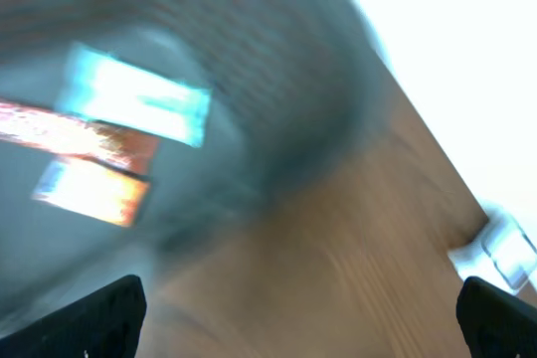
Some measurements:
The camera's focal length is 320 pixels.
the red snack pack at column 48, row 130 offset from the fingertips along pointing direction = 263 millimetres
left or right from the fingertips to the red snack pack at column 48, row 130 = left
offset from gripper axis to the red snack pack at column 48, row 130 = 272 millimetres to the left, 33 millimetres down
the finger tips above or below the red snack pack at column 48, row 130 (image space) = below
